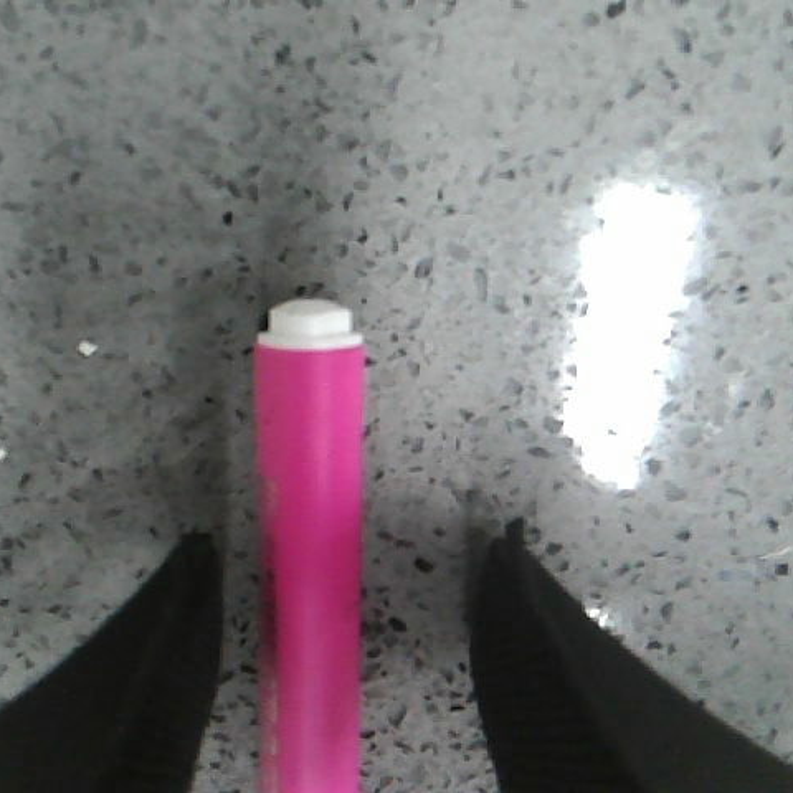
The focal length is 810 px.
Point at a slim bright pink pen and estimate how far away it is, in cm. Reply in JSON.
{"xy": [311, 351], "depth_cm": 11.2}
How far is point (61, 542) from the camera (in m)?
0.14
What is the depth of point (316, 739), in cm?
12.1
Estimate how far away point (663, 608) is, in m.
0.13
